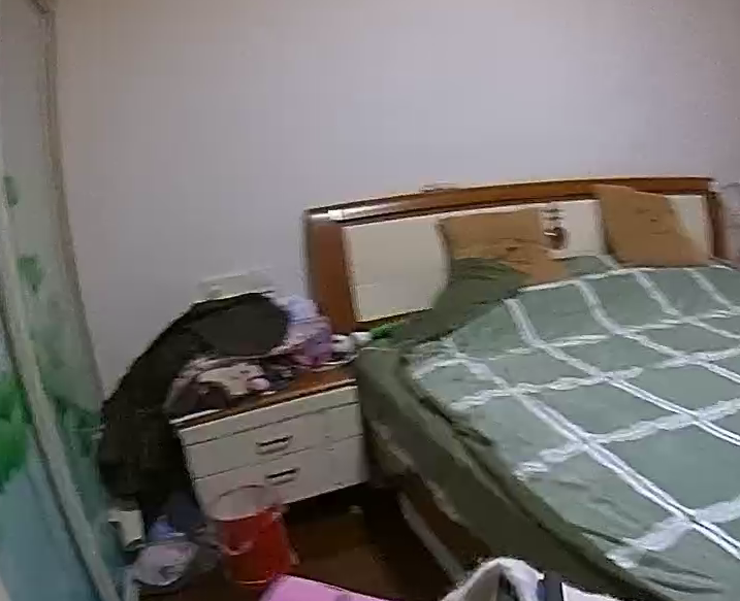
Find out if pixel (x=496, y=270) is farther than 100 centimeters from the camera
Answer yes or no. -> Yes
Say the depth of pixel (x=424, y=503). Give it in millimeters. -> Close to 1599 millimeters.
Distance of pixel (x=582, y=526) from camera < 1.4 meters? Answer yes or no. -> Yes
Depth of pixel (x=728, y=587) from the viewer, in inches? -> It's roughly 25.9 inches from the lens.
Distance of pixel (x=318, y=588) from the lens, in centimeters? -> Looks like 55.4 centimeters.
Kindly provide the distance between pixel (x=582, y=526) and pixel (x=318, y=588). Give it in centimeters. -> They're about 54.4 centimeters apart.
